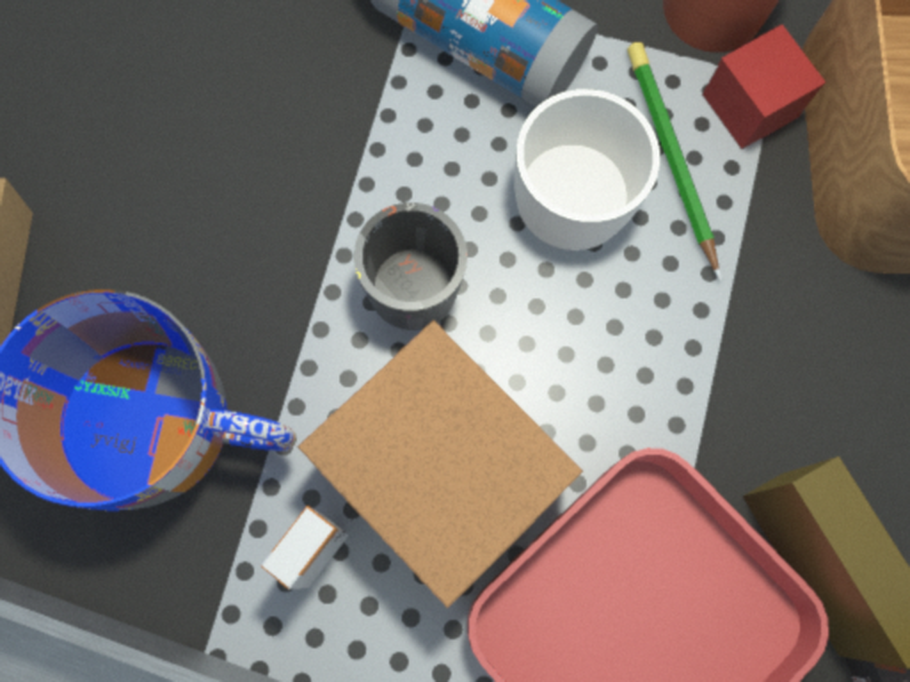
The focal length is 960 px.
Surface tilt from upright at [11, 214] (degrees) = 0
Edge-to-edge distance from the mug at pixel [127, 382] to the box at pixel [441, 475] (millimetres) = 7
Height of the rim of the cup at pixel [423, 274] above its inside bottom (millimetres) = 50
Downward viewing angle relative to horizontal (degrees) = 76
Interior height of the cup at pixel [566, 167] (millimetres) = 51
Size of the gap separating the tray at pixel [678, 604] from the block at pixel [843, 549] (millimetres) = 4
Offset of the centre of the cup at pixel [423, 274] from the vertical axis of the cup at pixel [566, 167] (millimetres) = 104
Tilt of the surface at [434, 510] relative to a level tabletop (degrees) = 0
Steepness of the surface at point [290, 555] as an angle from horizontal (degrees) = 0
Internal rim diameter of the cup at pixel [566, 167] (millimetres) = 66
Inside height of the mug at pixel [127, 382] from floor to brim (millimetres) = 74
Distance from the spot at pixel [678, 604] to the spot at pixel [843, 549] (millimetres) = 92
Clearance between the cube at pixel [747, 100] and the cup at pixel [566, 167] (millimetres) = 62
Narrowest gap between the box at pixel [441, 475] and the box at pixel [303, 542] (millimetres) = 12
